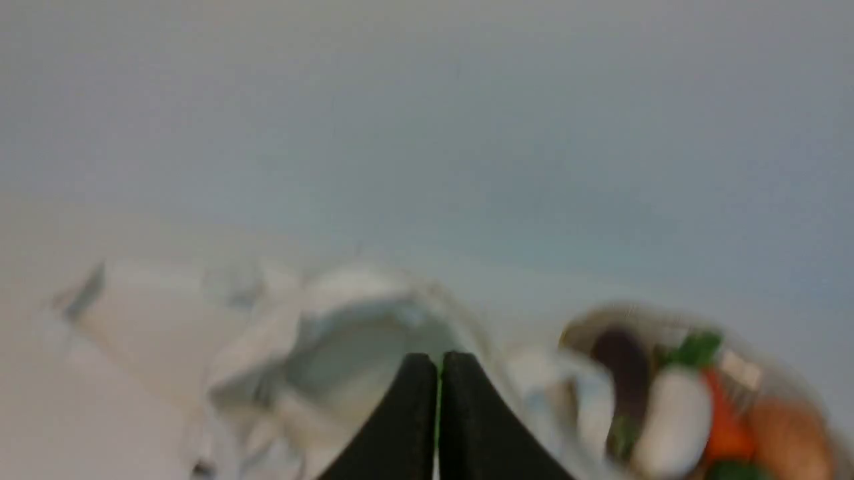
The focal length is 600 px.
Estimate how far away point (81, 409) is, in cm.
39.9
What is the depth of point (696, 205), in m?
0.62
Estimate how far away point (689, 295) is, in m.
0.71
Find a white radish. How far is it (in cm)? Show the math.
Position in the image: (677, 425)
Edge pixels: (645, 417), (708, 434)
Size in pixels = sqrt((708 - 645)^2 + (434 - 417)^2) = 65 px
True size: about 4.8 cm
Depth = focal length * true size / size in pixels = 600 * 4.8 / 65 = 44.3 cm
